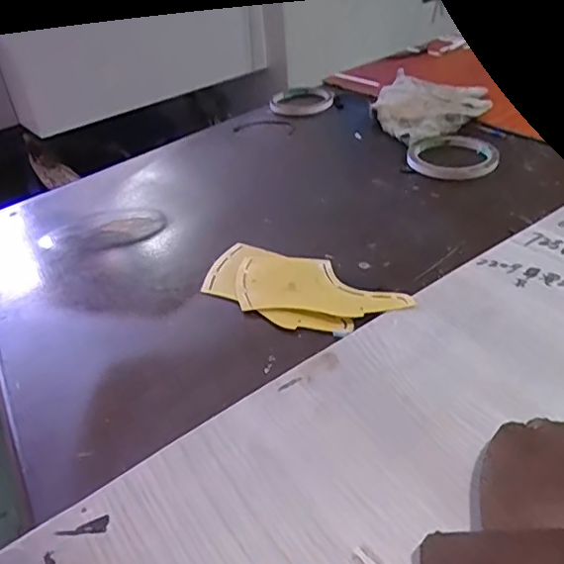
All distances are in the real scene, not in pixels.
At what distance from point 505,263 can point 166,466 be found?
0.299m

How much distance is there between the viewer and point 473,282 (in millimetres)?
427

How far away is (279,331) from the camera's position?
16.27 inches

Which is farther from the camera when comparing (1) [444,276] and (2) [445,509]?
(1) [444,276]

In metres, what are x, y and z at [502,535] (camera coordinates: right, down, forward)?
(0.102, 0.118, 0.262)

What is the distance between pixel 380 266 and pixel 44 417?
280mm

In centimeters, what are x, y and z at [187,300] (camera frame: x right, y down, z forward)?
(-7.4, 1.4, 44.5)

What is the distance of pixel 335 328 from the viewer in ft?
1.336

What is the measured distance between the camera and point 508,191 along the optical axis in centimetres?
55.4

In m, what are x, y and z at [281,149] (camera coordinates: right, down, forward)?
(-0.001, -0.166, 0.712)

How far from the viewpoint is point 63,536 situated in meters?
0.293

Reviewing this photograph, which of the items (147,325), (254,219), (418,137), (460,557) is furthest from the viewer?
(254,219)

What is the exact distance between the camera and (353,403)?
345 mm

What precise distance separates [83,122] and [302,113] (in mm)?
1054

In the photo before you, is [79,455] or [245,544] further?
[79,455]

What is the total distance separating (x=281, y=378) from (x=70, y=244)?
0.310 metres

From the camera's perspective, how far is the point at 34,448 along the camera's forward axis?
1.183ft

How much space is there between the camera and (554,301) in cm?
40.5

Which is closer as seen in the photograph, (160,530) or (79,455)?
(160,530)

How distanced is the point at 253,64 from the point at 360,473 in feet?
5.184

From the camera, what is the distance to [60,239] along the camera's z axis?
1.898ft

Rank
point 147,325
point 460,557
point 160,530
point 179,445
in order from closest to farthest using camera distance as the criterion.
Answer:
1. point 460,557
2. point 160,530
3. point 179,445
4. point 147,325

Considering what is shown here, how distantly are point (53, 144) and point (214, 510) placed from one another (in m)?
1.654
